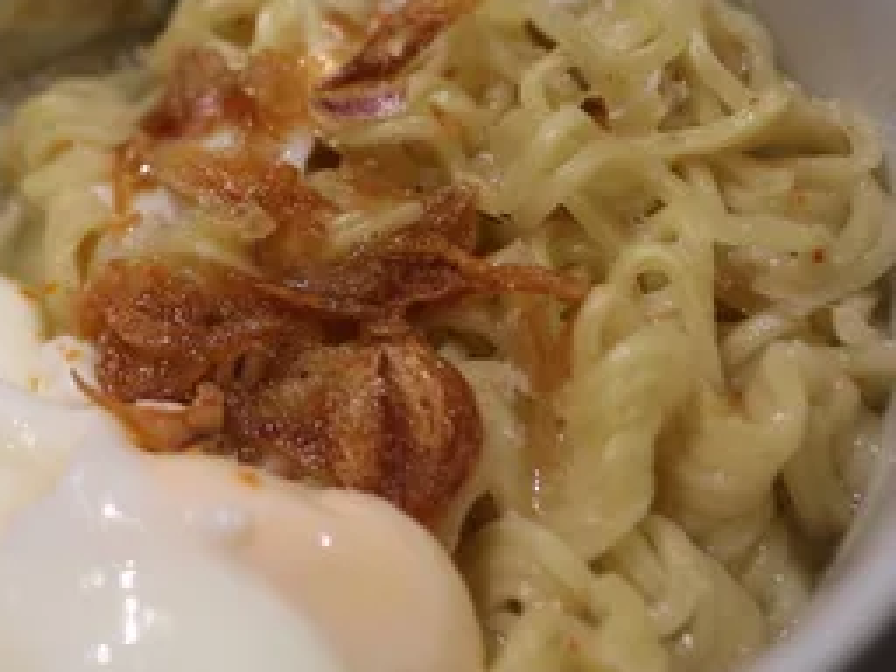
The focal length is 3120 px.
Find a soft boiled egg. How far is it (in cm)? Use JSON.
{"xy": [103, 586], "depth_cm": 28.0}
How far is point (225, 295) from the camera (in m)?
0.31
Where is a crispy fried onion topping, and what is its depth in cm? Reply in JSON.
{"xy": [299, 292], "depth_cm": 31.1}
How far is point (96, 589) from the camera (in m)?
0.28
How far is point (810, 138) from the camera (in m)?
0.32
